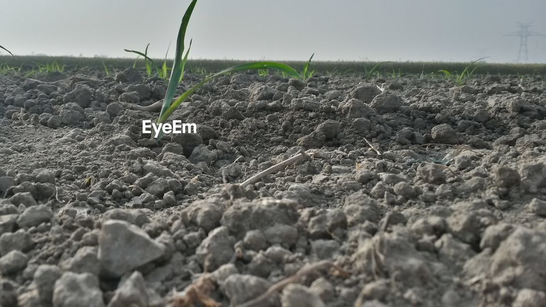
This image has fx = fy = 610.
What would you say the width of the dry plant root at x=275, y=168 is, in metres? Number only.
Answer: 0.006
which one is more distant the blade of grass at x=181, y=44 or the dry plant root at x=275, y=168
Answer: blade of grass
